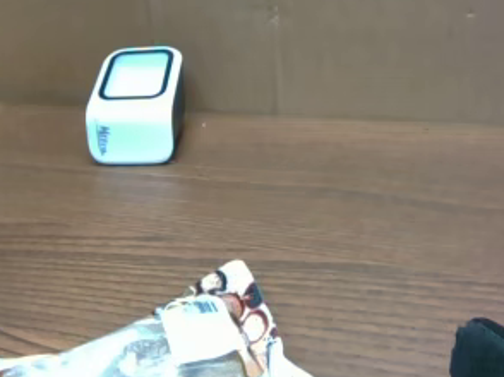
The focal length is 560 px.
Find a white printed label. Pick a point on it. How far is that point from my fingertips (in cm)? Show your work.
Where the fingertips would meet: pixel (189, 344), depth ≈ 9.5 cm
White printed label: pixel (201, 329), depth ≈ 30.9 cm
Ahead = object depth − fingertip depth = 30.9 − 9.5 = 21.4 cm
Right of the fingertips ≈ 0.6 cm
Down from the fingertips ≈ 7.1 cm
Distance = √(ahead² + right² + down²) = √(21.4² + 0.6² + 7.1²) = 22.6 cm
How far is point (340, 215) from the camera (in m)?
0.45
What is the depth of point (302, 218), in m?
0.45
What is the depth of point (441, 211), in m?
0.44
